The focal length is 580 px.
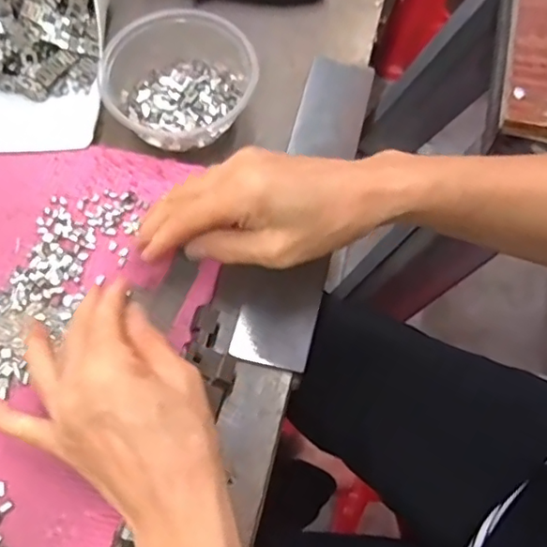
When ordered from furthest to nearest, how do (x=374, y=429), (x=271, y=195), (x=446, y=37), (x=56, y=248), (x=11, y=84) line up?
(x=446, y=37) > (x=374, y=429) > (x=11, y=84) > (x=56, y=248) > (x=271, y=195)

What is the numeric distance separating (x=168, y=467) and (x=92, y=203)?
0.207 m

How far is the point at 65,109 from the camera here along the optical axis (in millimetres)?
429

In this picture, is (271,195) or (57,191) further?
(57,191)

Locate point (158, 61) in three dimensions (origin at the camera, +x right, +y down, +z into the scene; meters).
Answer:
(-0.090, -0.165, 0.451)

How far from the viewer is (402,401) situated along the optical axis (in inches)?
18.98

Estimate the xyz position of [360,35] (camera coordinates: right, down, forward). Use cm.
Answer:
(7.0, -19.3, 48.0)

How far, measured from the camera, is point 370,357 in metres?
0.492

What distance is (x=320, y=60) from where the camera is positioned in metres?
0.454

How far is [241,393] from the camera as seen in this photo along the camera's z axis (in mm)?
364

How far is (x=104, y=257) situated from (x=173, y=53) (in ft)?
0.578

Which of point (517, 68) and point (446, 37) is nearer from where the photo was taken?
point (517, 68)

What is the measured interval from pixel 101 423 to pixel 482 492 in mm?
329

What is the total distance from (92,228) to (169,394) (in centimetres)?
16.0

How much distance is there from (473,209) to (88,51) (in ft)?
0.992

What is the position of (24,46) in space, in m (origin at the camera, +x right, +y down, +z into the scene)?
(-0.186, -0.170, 0.429)

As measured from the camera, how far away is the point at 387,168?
1.092 feet

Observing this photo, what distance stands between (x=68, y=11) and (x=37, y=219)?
170 mm

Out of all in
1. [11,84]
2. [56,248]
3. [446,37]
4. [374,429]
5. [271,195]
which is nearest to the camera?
[271,195]

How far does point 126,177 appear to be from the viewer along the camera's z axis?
1.343 feet

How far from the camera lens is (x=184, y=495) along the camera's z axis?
10.31 inches

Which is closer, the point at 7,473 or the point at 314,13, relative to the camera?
the point at 7,473

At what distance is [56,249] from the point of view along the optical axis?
1.252 ft
